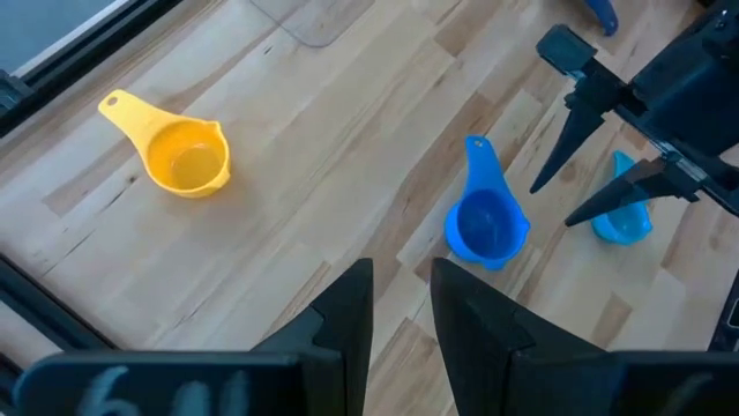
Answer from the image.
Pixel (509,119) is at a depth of 46.2 cm.
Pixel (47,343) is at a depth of 31.1 cm.
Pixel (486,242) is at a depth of 40.9 cm.
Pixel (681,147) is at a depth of 23.4 cm.
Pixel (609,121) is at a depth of 49.2 cm.
